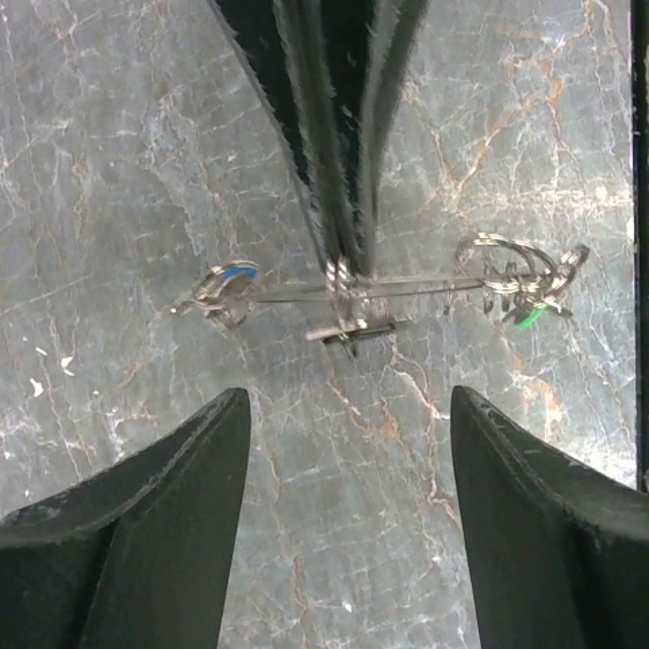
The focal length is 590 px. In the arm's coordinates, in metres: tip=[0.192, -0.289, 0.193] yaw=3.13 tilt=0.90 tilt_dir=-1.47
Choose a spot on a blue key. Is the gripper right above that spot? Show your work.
Blue key: pixel (235, 272)
Spot straight below the gripper: (396, 363)
Offset right in the picture ≈ -0.093 m
Offset up in the picture ≈ 0.053 m
Picture right, in the arm's axes = (cos(yaw), sin(yaw)) = (cos(3.13), sin(3.13)) = (-1.000, 0.012)
Picture up, in the arm's axes = (-sin(yaw), cos(yaw)) = (-0.012, -1.000)
Move = offset right × picture right + offset up × picture up = -0.093 × (-1.000, 0.012) + 0.053 × (-0.012, -1.000) = (0.092, -0.054) m
Target = tip + move = (0.192, -0.289) + (0.092, -0.054) = (0.284, -0.343) m
Length of the move = √(0.092² + (-0.054)²) = 0.107 m
Lined up (within 0.02 m)? 0.107 ≥ 0.02, so no
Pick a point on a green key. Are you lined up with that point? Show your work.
Green key: pixel (527, 321)
Spot straight below the gripper: (396, 363)
Offset right in the picture ≈ 0.073 m
Offset up in the picture ≈ 0.024 m
Picture right, in the arm's axes = (cos(yaw), sin(yaw)) = (cos(3.13), sin(3.13)) = (-1.000, 0.012)
Picture up, in the arm's axes = (-sin(yaw), cos(yaw)) = (-0.012, -1.000)
Move = offset right × picture right + offset up × picture up = 0.073 × (-1.000, 0.012) + 0.024 × (-0.012, -1.000) = (-0.073, -0.023) m
Target = tip + move = (0.192, -0.289) + (-0.073, -0.023) = (0.119, -0.312) m
Length of the move = √((-0.073)² + (-0.023)²) = 0.077 m
Lined up (within 0.02 m)? 0.077 ≥ 0.02, so no
